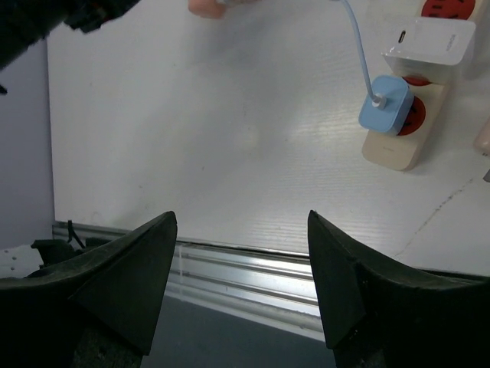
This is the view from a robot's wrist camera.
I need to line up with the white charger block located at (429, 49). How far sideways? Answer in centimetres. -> Just about 12.7 cm right.
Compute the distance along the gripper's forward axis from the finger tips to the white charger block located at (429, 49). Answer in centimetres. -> 12.0 cm or so.
